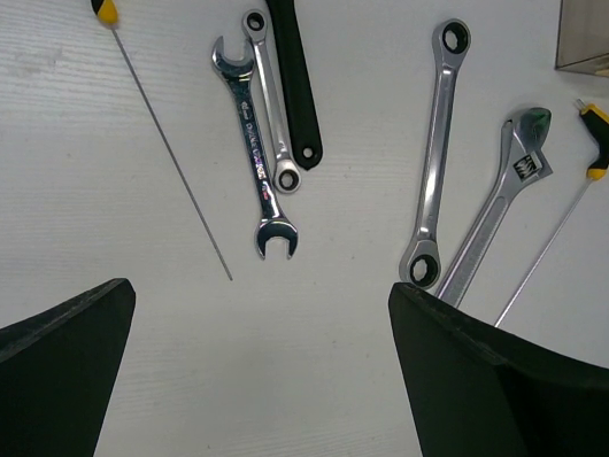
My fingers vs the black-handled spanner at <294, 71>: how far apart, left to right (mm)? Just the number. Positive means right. +17
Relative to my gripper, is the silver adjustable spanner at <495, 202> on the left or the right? right
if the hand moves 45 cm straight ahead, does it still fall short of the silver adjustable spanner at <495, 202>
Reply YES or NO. NO
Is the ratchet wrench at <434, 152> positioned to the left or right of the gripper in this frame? right
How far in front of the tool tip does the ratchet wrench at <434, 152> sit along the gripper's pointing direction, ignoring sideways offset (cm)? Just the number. 21.9
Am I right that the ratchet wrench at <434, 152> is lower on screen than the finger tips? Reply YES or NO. NO
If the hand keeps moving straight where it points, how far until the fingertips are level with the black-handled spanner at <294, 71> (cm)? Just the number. 23.0
